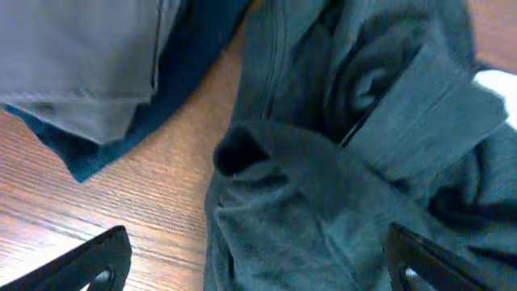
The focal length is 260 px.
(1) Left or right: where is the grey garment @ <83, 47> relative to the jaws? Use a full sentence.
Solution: To grasp the grey garment @ <83, 47>, the jaws have to slide left.
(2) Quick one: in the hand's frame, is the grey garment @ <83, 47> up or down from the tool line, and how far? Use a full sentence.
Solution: The up/down offset of the grey garment @ <83, 47> from the tool axis, in gripper coordinates, is 6.4cm up.
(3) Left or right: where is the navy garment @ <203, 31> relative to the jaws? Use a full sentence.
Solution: To grasp the navy garment @ <203, 31>, the jaws have to slide left.
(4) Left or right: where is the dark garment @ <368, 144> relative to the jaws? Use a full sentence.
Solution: To grasp the dark garment @ <368, 144>, the jaws have to slide right.
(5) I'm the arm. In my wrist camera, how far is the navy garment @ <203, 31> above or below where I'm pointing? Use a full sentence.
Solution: On the wrist cam picture, the navy garment @ <203, 31> is away from where the fingers aim, vertically, by 6.5cm up.
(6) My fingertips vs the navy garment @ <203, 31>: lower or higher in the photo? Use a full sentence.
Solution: In the photo, the fingertips appear lower than the navy garment @ <203, 31>.
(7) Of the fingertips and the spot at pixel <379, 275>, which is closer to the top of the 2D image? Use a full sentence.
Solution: The fingertips are closer to the top edge than the spot at pixel <379, 275>.
